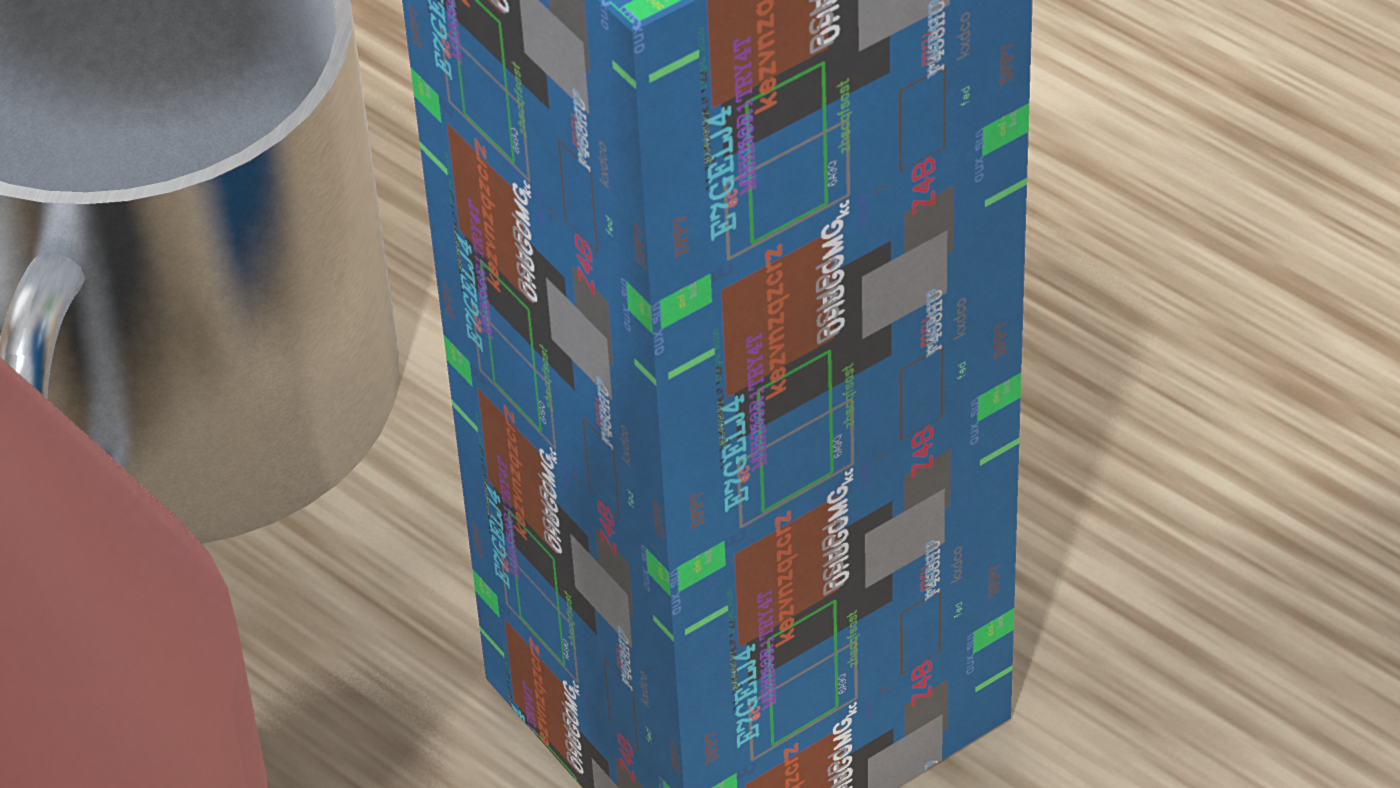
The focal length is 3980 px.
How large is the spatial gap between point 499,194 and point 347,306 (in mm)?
139

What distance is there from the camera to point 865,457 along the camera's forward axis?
0.659 metres

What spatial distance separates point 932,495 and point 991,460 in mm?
13

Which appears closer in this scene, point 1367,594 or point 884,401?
point 884,401

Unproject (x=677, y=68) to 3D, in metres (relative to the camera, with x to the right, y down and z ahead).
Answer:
(-0.003, -0.047, 0.570)

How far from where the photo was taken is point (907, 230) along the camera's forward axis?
628mm

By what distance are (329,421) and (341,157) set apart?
2.37 inches

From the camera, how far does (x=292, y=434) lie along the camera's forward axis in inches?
30.28

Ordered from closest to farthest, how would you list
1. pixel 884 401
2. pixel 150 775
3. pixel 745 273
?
pixel 150 775 < pixel 745 273 < pixel 884 401

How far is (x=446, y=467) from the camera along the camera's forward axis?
31.12 inches

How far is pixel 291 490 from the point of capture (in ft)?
2.556

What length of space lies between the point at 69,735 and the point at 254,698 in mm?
262

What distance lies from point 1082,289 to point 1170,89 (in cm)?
6.4

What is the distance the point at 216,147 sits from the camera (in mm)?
817

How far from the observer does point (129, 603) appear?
1.630 feet

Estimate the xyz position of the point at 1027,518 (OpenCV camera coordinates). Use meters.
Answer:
(0.064, 0.024, 0.775)

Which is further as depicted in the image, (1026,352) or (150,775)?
(1026,352)

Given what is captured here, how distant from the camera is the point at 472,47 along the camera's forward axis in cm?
61.2

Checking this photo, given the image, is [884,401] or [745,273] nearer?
[745,273]

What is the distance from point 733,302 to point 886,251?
0.099 feet

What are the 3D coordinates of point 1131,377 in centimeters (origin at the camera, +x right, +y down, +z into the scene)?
(8.7, -0.3, 80.0)

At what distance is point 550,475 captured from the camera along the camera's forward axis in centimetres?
67.1

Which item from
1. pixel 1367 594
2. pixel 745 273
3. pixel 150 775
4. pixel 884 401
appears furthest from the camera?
pixel 1367 594
